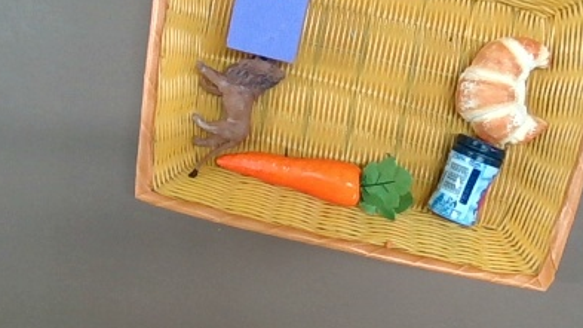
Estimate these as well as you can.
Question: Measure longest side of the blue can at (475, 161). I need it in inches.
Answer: About 3.1 in

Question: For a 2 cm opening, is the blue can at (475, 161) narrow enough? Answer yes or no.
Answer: No

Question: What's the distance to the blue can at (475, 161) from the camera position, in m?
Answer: About 0.519 m

